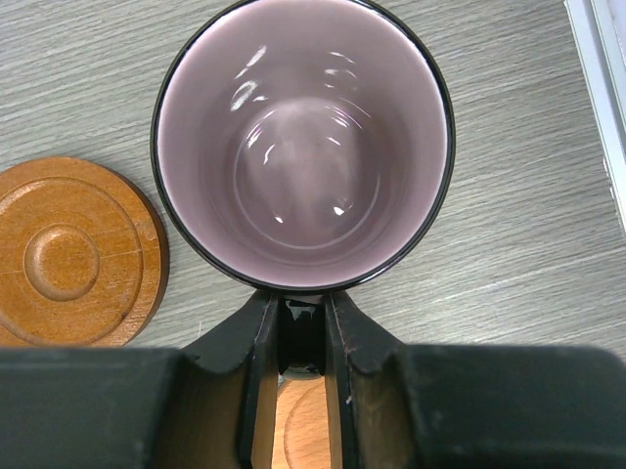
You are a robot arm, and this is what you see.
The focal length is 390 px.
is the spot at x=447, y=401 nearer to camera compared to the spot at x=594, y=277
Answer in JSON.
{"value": true}

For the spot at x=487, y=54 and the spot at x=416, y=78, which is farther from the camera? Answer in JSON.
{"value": "spot at x=487, y=54"}

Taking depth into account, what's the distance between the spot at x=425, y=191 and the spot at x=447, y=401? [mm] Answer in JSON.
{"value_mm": 91}

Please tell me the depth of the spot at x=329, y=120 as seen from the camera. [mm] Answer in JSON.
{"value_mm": 142}

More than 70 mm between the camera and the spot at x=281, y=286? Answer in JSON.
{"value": true}

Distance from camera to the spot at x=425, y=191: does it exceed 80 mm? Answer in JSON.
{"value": true}

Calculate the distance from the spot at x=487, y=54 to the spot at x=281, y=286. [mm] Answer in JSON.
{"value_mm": 175}

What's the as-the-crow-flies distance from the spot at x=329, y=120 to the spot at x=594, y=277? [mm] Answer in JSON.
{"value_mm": 169}

